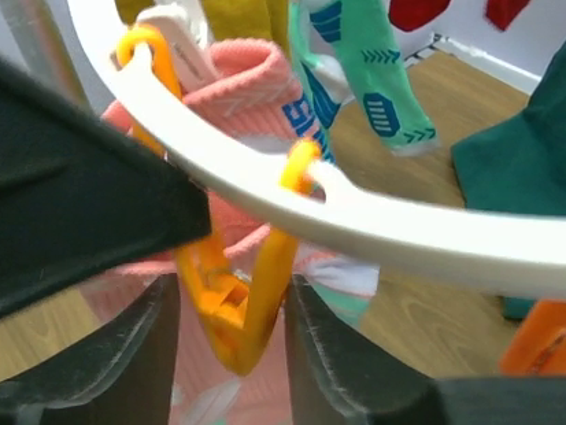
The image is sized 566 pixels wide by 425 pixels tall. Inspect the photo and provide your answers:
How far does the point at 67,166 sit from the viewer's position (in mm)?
94

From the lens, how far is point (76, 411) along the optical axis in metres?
0.064

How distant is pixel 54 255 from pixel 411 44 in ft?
2.468

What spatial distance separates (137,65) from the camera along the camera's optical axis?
121 millimetres

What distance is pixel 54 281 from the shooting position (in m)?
0.096

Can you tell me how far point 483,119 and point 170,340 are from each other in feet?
1.938

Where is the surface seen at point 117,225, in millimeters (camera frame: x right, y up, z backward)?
(-32, -2, -102)

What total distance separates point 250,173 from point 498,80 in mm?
673

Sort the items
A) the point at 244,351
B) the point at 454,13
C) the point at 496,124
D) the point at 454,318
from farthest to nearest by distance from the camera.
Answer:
the point at 454,13, the point at 496,124, the point at 454,318, the point at 244,351

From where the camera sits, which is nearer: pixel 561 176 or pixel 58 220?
pixel 58 220

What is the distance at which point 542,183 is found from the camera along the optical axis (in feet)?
1.795

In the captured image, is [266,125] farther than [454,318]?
No

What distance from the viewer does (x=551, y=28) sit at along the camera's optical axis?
2.087 feet

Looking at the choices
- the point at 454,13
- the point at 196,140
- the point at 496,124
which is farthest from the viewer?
the point at 454,13

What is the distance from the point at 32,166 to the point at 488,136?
1.854 feet

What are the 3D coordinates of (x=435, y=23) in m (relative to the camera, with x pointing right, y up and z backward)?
(0.217, 0.270, -0.783)

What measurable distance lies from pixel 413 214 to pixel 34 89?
0.065 meters

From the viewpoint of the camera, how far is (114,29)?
0.131 meters

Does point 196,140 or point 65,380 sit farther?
point 196,140

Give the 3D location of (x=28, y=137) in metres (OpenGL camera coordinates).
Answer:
(-0.044, 0.013, -0.089)

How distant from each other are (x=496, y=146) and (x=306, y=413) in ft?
1.780

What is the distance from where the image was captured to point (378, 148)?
0.639 metres

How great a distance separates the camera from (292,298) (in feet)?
0.418
